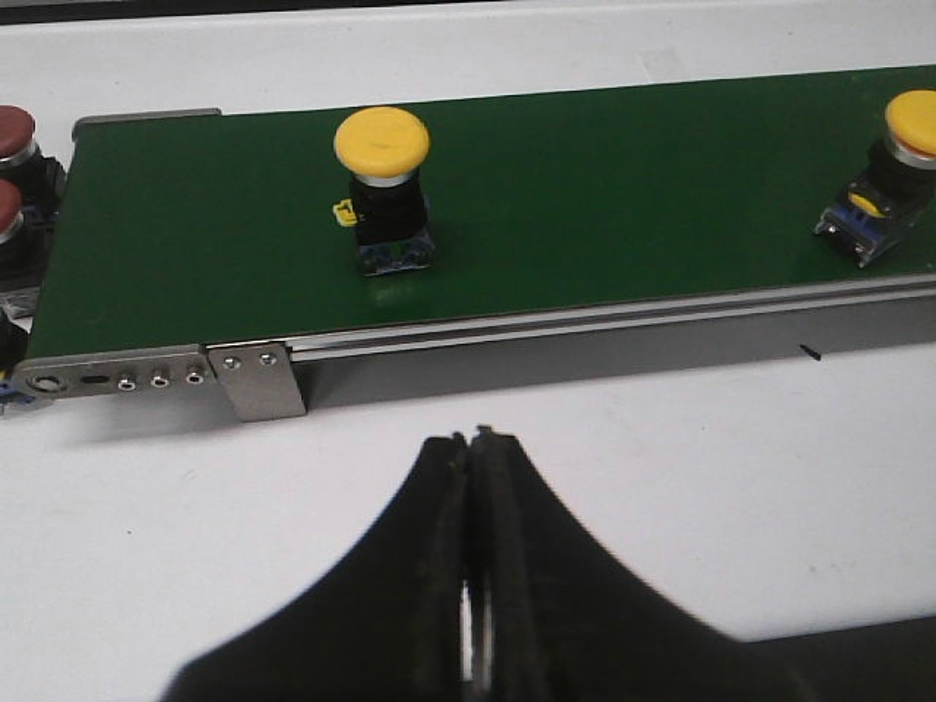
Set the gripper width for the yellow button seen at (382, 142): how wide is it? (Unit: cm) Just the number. 3.8
